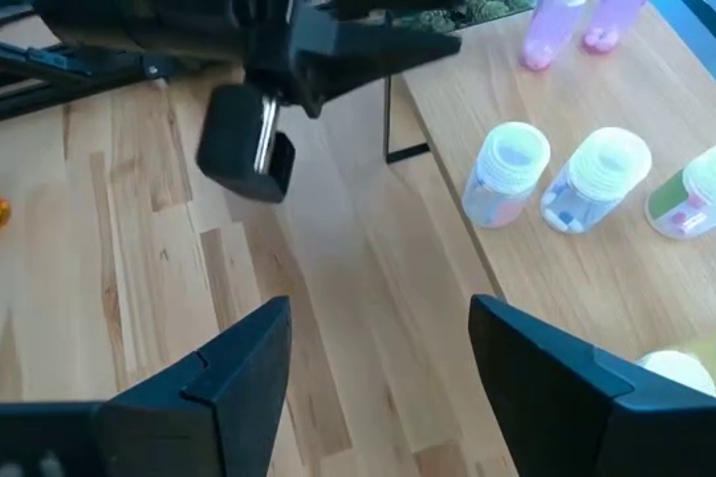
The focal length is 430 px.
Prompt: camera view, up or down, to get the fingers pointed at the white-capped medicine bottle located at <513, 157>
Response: up

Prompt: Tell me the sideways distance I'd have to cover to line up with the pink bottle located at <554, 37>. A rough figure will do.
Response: 13 cm right

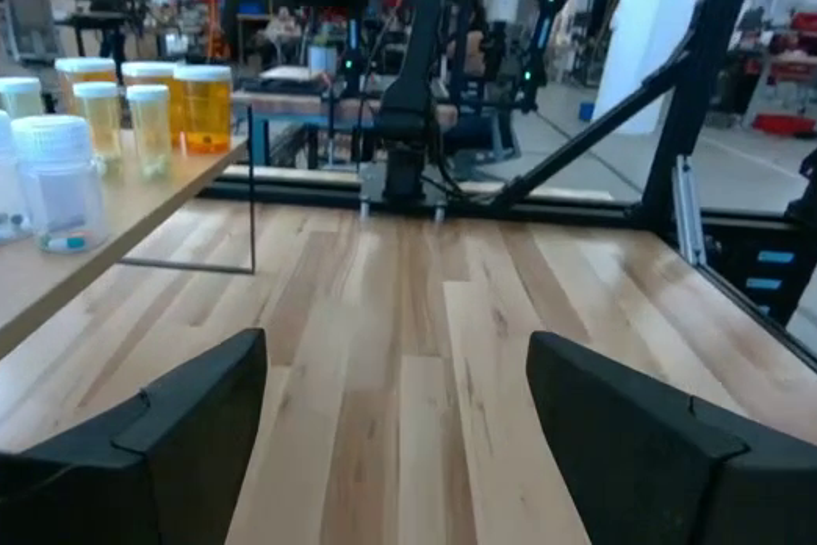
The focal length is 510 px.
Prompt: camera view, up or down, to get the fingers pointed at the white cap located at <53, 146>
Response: up

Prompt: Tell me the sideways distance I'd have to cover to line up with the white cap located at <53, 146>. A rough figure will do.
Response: 15 cm left

